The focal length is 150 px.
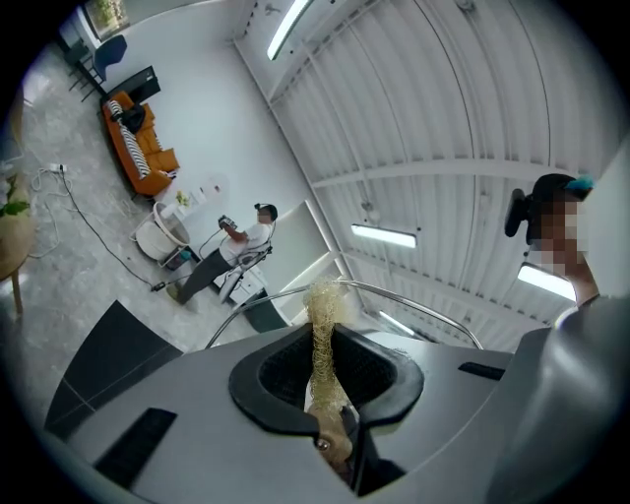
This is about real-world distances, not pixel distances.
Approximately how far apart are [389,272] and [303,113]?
3.315 meters

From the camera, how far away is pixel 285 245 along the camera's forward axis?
3.289m

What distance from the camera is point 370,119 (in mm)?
1392

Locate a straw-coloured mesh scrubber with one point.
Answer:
[321, 325]

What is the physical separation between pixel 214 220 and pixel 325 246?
2.636m

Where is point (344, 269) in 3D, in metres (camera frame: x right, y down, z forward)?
(0.722, 0.564, 4.440)

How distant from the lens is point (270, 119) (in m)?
2.264

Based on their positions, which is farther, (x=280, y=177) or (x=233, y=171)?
(x=280, y=177)

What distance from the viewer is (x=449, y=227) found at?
151.7 centimetres

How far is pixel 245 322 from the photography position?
2456 mm

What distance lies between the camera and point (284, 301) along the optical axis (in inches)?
141.82

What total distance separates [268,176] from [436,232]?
115.96 inches

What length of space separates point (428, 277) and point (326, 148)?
112.36 inches

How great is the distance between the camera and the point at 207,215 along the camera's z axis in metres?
2.155

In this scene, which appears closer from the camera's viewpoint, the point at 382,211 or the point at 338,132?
the point at 338,132

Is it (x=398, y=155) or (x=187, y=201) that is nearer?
(x=187, y=201)

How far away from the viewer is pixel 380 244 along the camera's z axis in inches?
112.40

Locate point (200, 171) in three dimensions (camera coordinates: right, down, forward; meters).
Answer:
(-1.987, -1.311, 1.922)
